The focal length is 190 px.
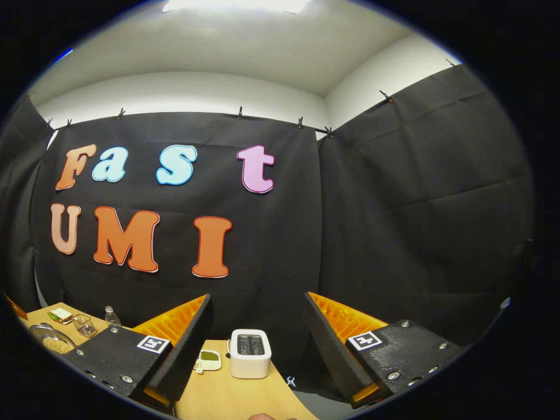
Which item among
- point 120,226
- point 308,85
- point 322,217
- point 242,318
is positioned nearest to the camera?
point 120,226

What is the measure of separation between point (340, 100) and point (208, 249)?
2039mm

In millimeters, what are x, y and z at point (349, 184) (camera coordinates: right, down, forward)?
(355, -148, 887)

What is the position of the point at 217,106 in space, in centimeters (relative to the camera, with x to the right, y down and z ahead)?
(-54.7, -111.3, 141.8)

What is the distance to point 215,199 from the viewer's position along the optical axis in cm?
77.2

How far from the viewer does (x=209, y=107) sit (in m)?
1.390

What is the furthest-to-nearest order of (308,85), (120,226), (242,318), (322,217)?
(308,85) > (322,217) > (242,318) > (120,226)

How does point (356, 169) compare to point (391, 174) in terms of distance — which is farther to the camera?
point (356, 169)

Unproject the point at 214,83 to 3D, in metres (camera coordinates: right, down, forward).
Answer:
(-0.608, -1.501, 1.412)

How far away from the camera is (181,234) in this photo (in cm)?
69.3

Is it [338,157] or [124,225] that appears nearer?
[124,225]

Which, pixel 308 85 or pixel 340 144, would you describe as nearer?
pixel 340 144

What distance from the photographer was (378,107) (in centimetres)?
67.5

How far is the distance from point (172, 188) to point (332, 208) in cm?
78.5

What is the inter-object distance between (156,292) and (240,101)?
1879 mm

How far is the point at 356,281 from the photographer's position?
2.397ft

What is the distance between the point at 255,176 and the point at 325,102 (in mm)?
1851

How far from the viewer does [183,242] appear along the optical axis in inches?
27.30

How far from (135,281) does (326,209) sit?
1.029 m

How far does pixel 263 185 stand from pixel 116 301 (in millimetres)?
1006

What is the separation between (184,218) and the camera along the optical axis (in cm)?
70.6

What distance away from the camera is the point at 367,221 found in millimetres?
751

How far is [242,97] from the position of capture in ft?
4.996
